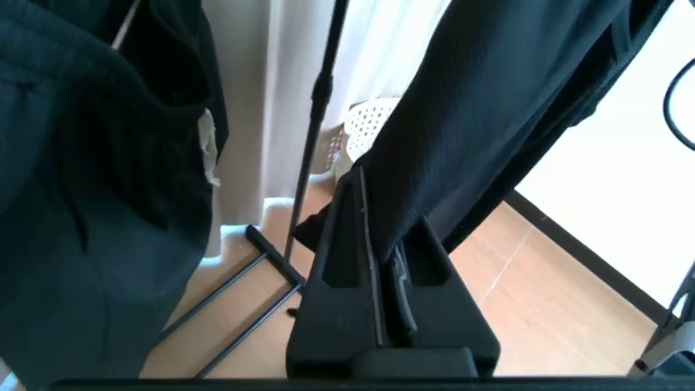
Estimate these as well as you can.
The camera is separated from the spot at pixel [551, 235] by 158.5 cm.
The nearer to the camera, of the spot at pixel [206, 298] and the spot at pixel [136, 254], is the spot at pixel [136, 254].
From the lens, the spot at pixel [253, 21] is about 63.4 cm away.
